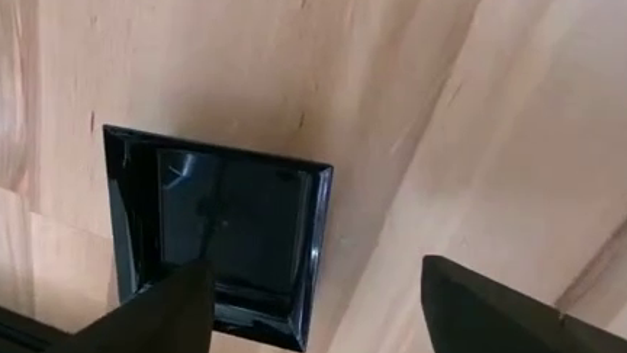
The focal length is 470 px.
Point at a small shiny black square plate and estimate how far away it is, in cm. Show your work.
Location: (215, 249)
Edges: (112, 222), (317, 259)
Size in pixels = √((317 − 112)² + (259 − 222)²) = 208 px
True size ≈ 6.1 cm
Distance = focal length × true size ÷ size in pixels = 470 × 6.1 ÷ 208 = 13.8 cm
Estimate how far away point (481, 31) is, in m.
0.105
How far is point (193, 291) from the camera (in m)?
0.086
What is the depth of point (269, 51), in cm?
12.0
